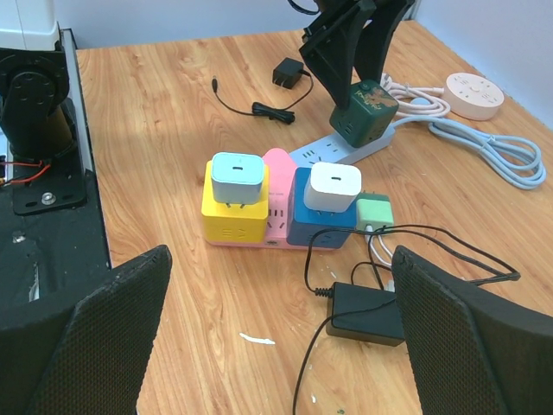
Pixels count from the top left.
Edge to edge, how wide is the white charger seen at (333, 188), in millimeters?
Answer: Roughly 44mm.
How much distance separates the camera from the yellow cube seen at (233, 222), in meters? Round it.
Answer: 0.34m.
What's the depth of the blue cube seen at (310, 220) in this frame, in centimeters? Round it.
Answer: Depth: 34cm.
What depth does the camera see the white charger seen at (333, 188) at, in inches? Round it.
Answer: 12in.
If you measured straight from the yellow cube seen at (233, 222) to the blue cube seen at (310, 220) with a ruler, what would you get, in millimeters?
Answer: Roughly 69mm in a straight line.
